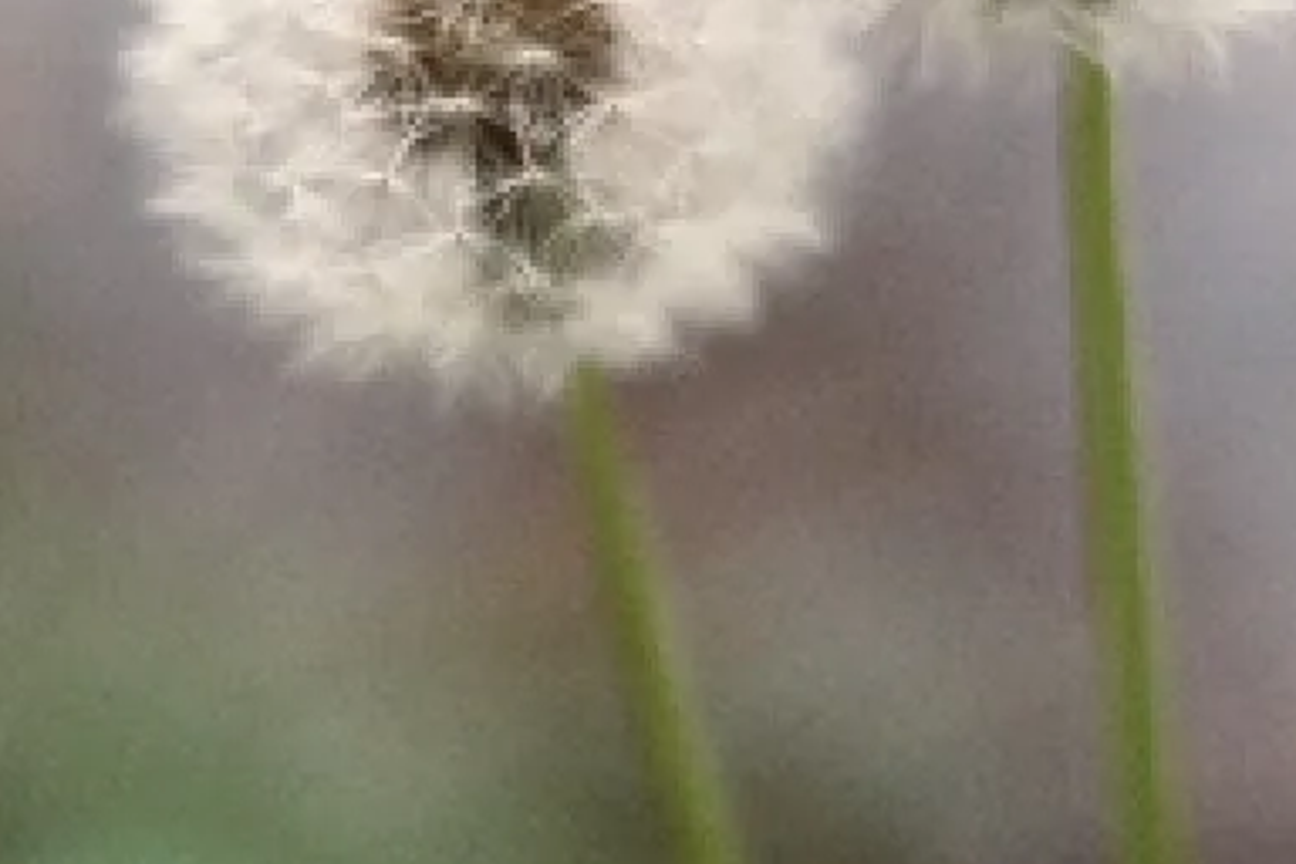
Prompt: Looking at this photo, what's the depth of the smaller dandelion seed head at pixel (x=491, y=72)? (in cm)
Response: Estimated at 28.3 cm.

